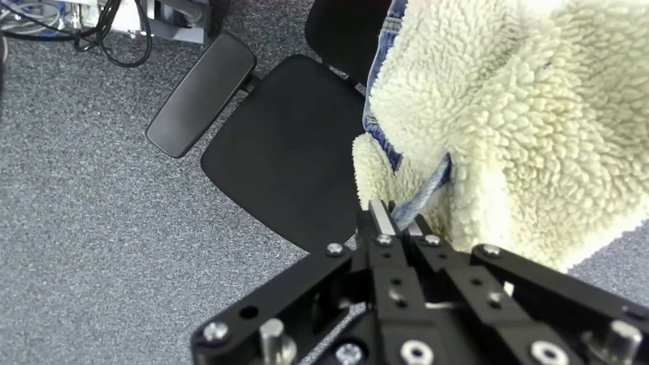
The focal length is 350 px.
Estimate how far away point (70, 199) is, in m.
1.404
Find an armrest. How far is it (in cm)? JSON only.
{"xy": [204, 93], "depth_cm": 60.1}
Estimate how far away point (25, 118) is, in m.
1.305
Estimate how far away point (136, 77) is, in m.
1.277
